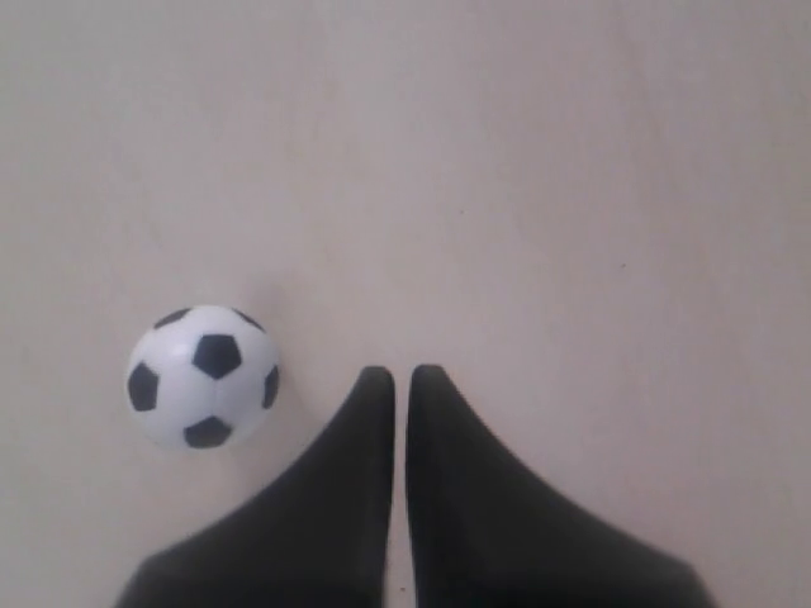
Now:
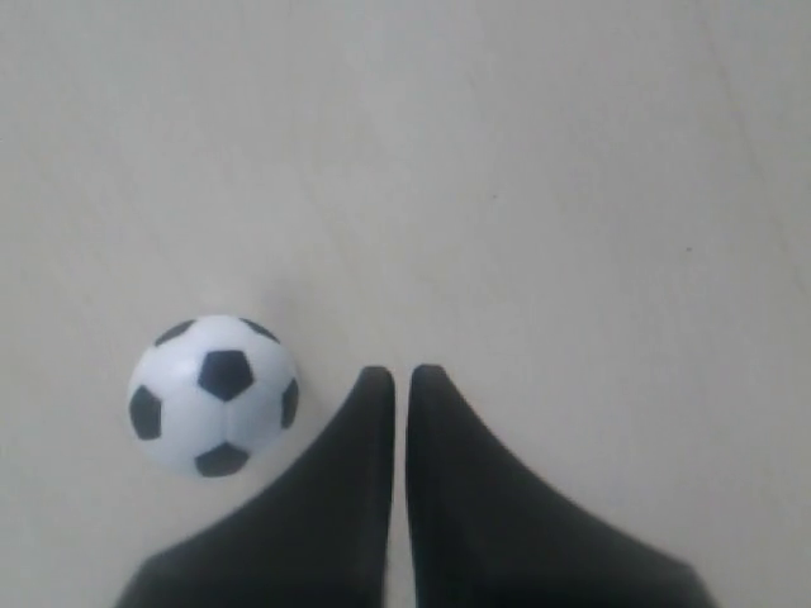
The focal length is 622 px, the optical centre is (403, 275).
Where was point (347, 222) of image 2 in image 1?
[332, 227]
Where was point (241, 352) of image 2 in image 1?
[231, 337]
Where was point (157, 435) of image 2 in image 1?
[152, 407]
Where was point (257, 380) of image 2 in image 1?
[245, 362]
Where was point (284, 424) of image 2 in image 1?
[264, 405]
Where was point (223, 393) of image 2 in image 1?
[214, 372]
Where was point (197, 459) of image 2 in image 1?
[186, 430]
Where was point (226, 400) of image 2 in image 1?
[216, 378]
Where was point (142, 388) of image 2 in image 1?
[141, 365]
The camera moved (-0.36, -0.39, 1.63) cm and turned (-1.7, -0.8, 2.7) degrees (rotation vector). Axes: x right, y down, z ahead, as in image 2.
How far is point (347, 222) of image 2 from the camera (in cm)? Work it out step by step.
In image 1: (332, 227)
Lens distortion: small
Corrected for the turn = (332, 227) rotated by (1.7, 0.8, -2.7) degrees = (338, 212)
Shift in y = 212 − 222 = -10 px
Pixels from centre = 212 − 275 = -63 px
Depth = (focal length × move down − pixels from centre × move ahead) / shift = (622 × (-0.39) − (-63) × 1.63) / (-10) = (-242.58 − (-102.69)) / (-10) = -139.89 / (-10) = 14.0 cm
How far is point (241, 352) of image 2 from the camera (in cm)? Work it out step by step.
In image 1: (231, 337)
Lens distortion: small
Corrected for the turn = (231, 337) rotated by (1.7, 0.8, -2.7) degrees = (243, 326)
Shift in y = 326 − 352 = -26 px
Pixels from centre = 326 − 275 = 51 px
Depth = (focal length × move down − pixels from centre × move ahead) / shift = (622 × (-0.39) − 51 × 1.63) / (-26) = (-242.58 − 83.13) / (-26) = -325.71 / (-26) = 12.5 cm
